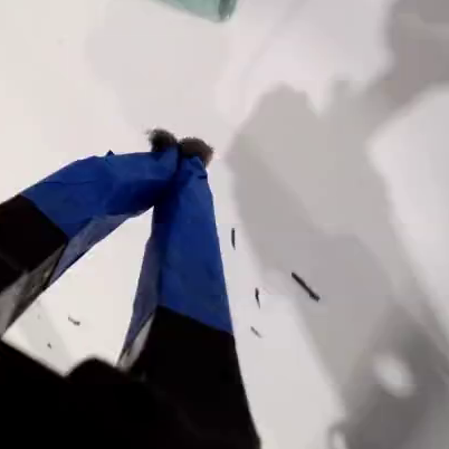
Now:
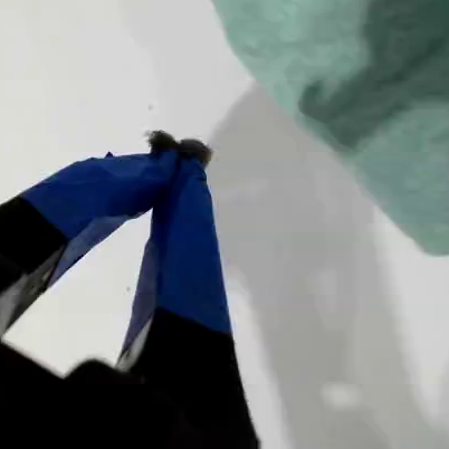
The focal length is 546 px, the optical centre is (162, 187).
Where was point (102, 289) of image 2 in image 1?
[70, 150]
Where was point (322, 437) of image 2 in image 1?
[241, 162]
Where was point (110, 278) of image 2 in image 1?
[72, 138]
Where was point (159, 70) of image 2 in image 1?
out of view
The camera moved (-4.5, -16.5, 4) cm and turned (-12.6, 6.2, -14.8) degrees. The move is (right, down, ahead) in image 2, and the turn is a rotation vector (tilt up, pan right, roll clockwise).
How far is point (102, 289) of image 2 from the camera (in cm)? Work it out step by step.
Same point in image 1: (70, 150)
Lens distortion: small
Without the rotation = (70, 150) rotated by (12.6, -6.2, 14.8) degrees = (32, -8)
Shift in y = -8 - 289 = -297 px
Pixels from centre = -8 - 187 = -195 px
Depth = (focal length · move down - pixels from centre · move ahead) / shift = (546 · (-16.5) - (-195) · 4) / (-297) = (-9009 - (-780)) / (-297) = -8229 / (-297) = 27.7 cm
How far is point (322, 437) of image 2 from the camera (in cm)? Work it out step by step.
Same point in image 1: (241, 162)
Lens distortion: small
Without the rotation = (241, 162) rotated by (12.6, -6.2, 14.8) degrees = (203, 55)
Shift in y = 55 - 437 = -382 px
Pixels from centre = 55 - 187 = -132 px
Depth = (focal length · move down - pixels from centre · move ahead) / shift = (546 · (-16.5) - (-132) · 4) / (-382) = (-9009 - (-528)) / (-382) = -8481 / (-382) = 22.2 cm
